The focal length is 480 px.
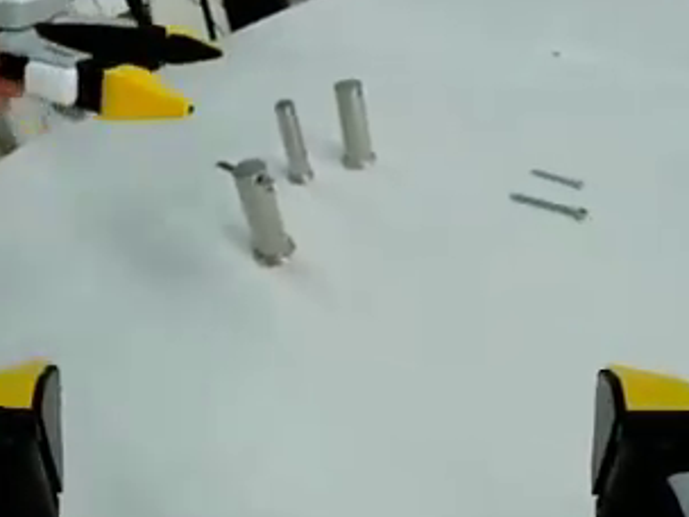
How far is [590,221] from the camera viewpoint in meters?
0.28

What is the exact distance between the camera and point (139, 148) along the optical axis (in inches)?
17.17

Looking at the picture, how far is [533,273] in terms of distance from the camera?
25.5 cm

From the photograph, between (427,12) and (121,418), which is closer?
(121,418)

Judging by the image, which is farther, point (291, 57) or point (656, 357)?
point (291, 57)

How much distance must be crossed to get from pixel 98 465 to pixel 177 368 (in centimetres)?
6.9

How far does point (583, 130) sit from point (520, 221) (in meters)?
0.13

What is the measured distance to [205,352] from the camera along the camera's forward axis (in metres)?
0.25

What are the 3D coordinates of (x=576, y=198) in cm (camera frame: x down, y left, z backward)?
(-3.3, -15.4, -29.1)

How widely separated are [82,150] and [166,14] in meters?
1.85

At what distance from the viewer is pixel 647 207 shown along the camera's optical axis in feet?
0.89

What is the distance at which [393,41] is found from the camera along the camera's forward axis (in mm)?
546

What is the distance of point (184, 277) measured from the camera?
295 mm

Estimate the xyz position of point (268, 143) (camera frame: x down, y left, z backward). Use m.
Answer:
(-0.098, 0.065, -0.403)

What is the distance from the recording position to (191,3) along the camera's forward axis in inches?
76.00

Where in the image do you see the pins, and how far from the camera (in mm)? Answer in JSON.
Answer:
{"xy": [268, 212], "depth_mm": 268}

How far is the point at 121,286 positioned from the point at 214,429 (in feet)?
0.43

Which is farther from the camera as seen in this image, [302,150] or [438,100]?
[438,100]
